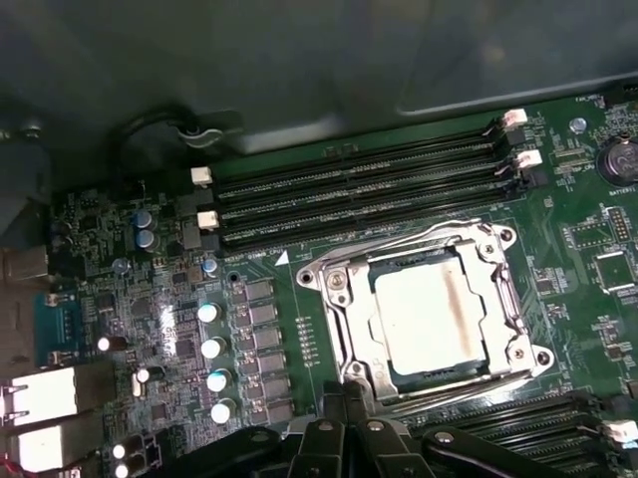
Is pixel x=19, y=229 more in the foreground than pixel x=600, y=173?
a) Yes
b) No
a

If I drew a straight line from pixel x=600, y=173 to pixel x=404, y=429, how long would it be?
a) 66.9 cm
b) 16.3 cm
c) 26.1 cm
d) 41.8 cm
b

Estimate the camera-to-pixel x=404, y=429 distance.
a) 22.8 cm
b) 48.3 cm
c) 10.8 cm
c

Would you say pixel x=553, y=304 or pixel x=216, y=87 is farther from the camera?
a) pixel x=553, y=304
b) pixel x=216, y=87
a

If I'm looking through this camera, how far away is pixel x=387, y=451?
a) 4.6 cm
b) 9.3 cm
b

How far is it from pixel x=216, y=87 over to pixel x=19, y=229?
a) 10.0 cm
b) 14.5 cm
a

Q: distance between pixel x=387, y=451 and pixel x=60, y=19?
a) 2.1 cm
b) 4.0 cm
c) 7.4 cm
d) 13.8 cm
d

